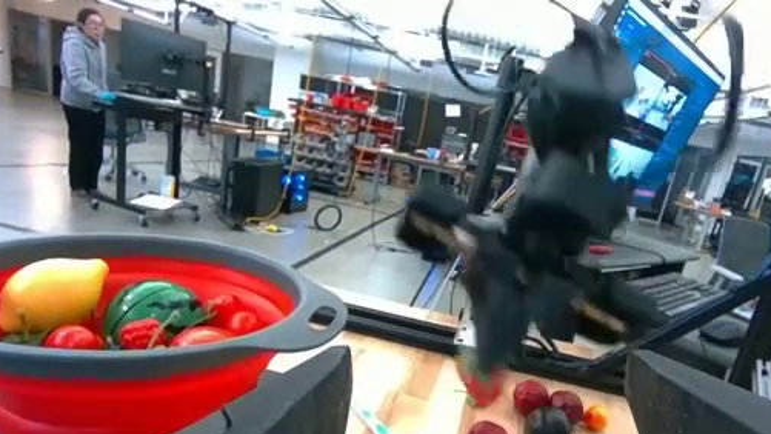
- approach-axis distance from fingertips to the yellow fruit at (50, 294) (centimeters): 16.6
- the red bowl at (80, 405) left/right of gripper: left
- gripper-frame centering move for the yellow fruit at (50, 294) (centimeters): 23.8 left, 4.8 down
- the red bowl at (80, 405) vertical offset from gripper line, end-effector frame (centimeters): 6.8 down
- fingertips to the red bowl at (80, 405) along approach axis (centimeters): 8.5
